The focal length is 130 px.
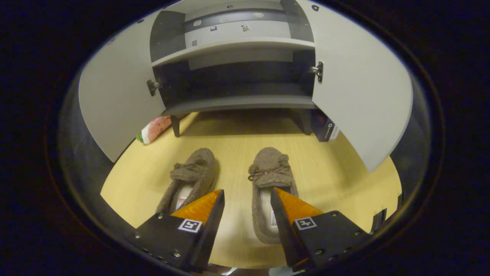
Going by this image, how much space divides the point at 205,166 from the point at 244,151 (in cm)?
12.9

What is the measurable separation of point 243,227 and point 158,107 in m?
0.417

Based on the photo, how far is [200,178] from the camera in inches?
8.47

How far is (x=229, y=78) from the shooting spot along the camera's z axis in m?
0.537

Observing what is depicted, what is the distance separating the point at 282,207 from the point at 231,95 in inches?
15.23

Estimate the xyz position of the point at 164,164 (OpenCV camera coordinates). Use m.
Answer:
(-0.251, 0.085, 0.317)

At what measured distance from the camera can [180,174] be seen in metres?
0.201

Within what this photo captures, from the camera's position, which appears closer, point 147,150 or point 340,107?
point 340,107

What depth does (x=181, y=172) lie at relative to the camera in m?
0.206

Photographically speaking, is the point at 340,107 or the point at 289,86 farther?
the point at 289,86

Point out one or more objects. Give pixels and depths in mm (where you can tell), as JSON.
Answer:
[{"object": "dark box", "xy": [325, 128], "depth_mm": 299}, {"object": "white shoe cabinet", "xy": [233, 48]}]

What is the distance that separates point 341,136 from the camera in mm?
341

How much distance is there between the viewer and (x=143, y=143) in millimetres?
406

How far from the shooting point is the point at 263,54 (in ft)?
1.433

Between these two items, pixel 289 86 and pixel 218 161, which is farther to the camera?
pixel 289 86

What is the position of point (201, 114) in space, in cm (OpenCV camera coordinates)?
(-21.8, -15.0, 55.9)

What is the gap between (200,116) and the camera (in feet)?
1.763

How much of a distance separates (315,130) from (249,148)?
23.1 cm
